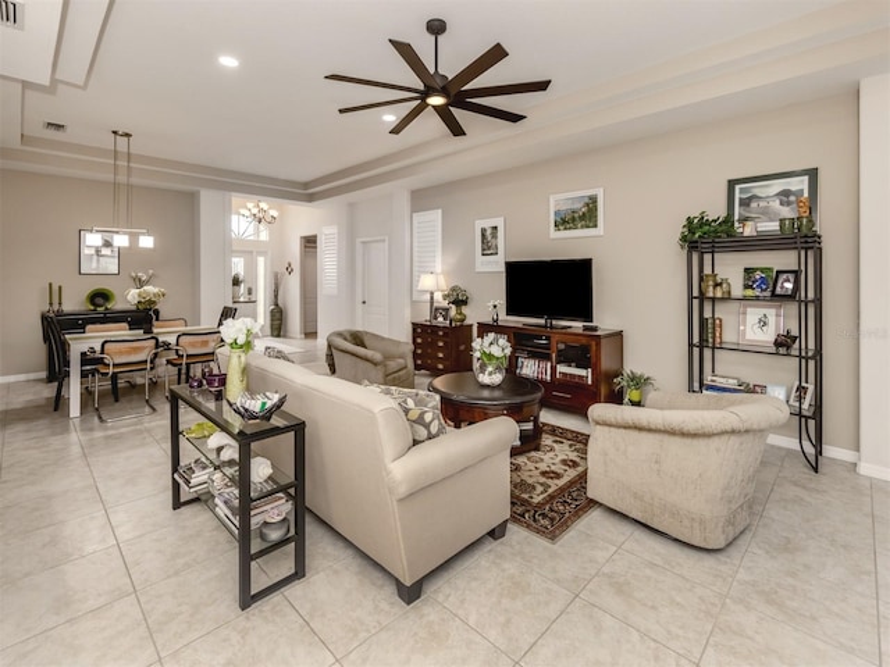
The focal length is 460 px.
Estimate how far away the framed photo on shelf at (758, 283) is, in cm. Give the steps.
Endpoints: (742, 282), (774, 282)
True size ≈ 25.5 cm
Size in the image = 774 - 742 = 32 px
Distance from the camera = focal length · true size / size in the image = 460 · 25.5 / 32 = 366.6 cm
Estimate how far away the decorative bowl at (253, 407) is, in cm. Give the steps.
Endpoints: (227, 401), (286, 401)
True size ≈ 25.8 cm
Size in the image = 286 - 227 = 59 px
Distance from the camera = focal length · true size / size in the image = 460 · 25.8 / 59 = 201.2 cm
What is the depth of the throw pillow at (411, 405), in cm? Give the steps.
Endpoints: (365, 381), (420, 443)
True size ≈ 38.3 cm
Size in the image = √((420 - 365)² + (443 - 381)²) = 83 px
Distance from the camera = focal length · true size / size in the image = 460 · 38.3 / 83 = 212.3 cm
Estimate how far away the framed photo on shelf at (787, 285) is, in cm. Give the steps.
Endpoints: (785, 269), (785, 298)
True size ≈ 22.3 cm
Size in the image = 298 - 269 = 29 px
Distance from the camera = focal length · true size / size in the image = 460 · 22.3 / 29 = 353.7 cm
